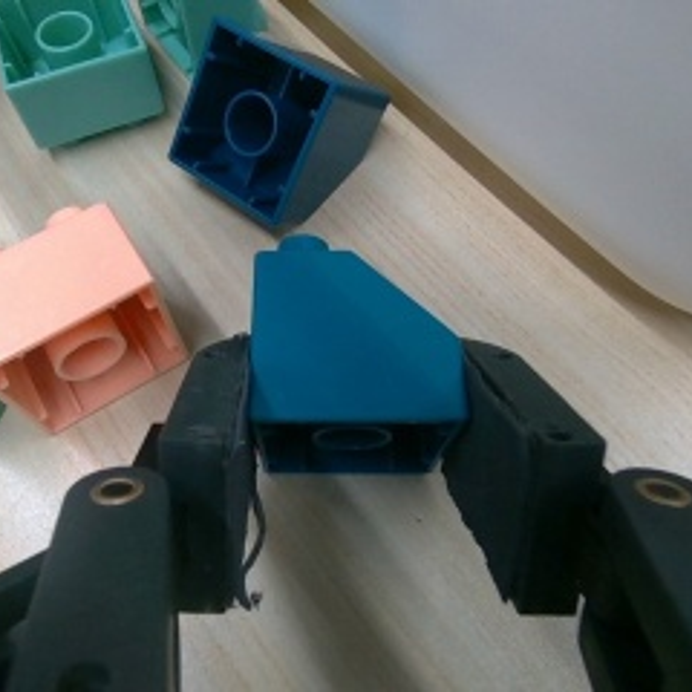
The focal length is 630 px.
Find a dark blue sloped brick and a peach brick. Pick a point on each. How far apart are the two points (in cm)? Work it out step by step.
Dark blue sloped brick: pixel (350, 358), depth ≈ 8.5 cm
Peach brick: pixel (64, 333), depth ≈ 10.1 cm
Difference across the image ≈ 4.5 cm
Depth difference = 10.1 - 8.5 = 1.6 cm
Straight-line distance = √(difference across the image² + depth difference²) = √(4.5² + 1.6²) = 4.8 cm
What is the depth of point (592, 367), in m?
0.12
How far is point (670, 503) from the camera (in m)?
0.06
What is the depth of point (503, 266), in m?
0.14
